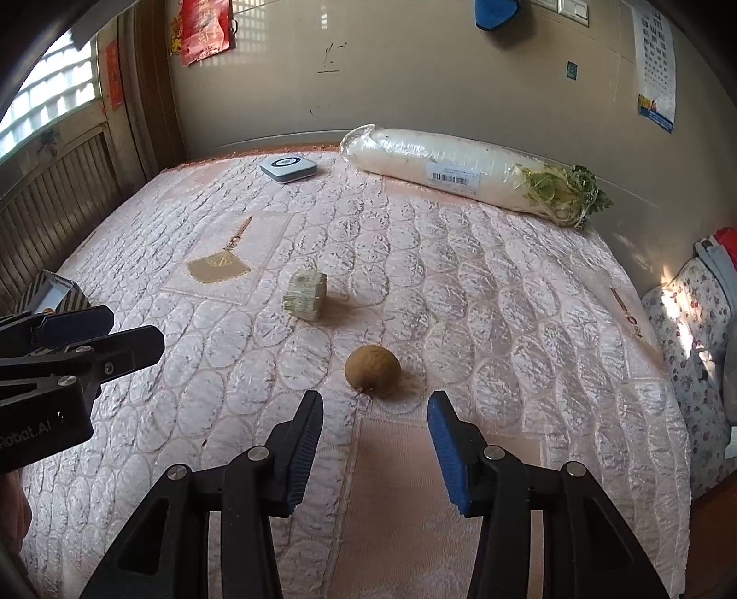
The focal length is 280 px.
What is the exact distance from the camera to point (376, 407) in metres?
0.145

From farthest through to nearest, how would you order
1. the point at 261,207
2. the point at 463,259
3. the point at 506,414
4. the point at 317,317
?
the point at 261,207 → the point at 463,259 → the point at 317,317 → the point at 506,414

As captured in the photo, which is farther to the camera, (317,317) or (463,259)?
(463,259)

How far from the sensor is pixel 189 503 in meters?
0.053

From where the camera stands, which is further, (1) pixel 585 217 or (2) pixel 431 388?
(1) pixel 585 217

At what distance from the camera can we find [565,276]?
0.663 ft

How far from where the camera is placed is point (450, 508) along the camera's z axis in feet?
0.359

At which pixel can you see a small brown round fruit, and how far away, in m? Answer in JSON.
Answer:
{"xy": [372, 371], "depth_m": 0.137}

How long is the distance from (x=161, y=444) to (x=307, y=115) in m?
0.709

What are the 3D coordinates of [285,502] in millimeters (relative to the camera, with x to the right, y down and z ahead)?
(-22, 45, 60)

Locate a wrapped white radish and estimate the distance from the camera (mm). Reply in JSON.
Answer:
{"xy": [465, 171], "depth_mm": 257}

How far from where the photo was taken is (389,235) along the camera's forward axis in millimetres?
243

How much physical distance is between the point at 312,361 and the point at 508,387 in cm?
11.5

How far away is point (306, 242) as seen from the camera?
0.238m

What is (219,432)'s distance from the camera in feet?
0.434

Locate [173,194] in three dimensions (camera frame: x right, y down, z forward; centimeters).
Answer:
(-32.7, -22.1, 35.1)

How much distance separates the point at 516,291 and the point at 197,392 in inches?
9.17

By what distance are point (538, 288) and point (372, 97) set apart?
582 millimetres

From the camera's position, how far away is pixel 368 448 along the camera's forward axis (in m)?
0.131

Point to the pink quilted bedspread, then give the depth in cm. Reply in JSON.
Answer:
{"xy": [484, 286], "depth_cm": 20.0}
